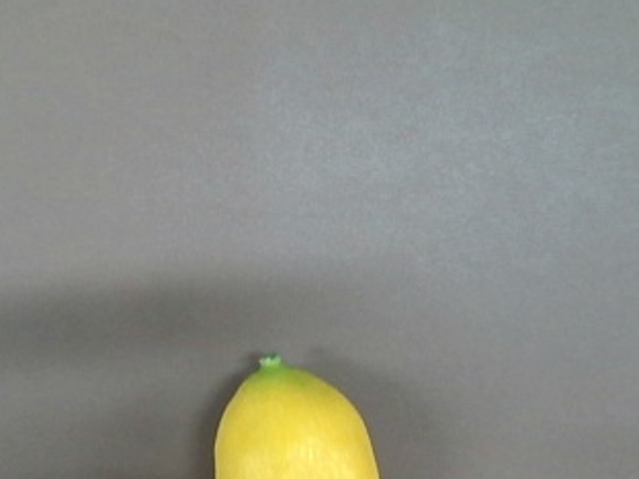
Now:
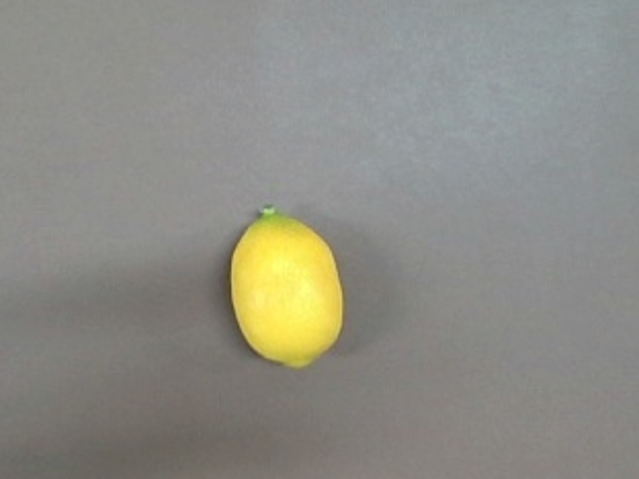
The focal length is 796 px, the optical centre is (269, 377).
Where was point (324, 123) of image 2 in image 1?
[346, 238]
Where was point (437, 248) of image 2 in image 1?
[503, 412]
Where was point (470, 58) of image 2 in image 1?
[554, 151]
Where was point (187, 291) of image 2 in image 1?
[150, 464]
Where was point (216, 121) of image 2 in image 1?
[193, 232]
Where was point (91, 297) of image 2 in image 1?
[15, 469]
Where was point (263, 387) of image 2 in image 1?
out of view
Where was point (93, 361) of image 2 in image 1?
out of view
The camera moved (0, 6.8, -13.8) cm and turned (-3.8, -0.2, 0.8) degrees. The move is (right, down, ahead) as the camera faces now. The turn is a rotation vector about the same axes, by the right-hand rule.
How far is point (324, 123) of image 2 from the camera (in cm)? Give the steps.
Same point in image 1: (346, 238)
Lens distortion: small
Corrected for the turn = (346, 238) rotated by (3.8, 0.2, -0.8) degrees = (348, 182)
Shift in y = 182 − 123 = 59 px
Pixels from centre = 182 − 377 = -195 px
Depth = (focal length × move down − pixels from centre × move ahead) / shift = (796 × 6.8 − (-195) × (-13.8)) / 59 = (5412.8 − 2691) / 59 = 2721.8 / 59 = 46.1 cm
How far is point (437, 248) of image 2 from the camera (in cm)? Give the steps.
Same point in image 1: (503, 412)
Lens distortion: small
Corrected for the turn = (503, 412) rotated by (3.8, 0.2, -0.8) degrees = (506, 356)
Shift in y = 356 − 248 = 108 px
Pixels from centre = 356 − 377 = -21 px
Depth = (focal length × move down − pixels from centre × move ahead) / shift = (796 × 6.8 − (-21) × (-13.8)) / 108 = (5412.8 − 289.8) / 108 = 5123 / 108 = 47.4 cm
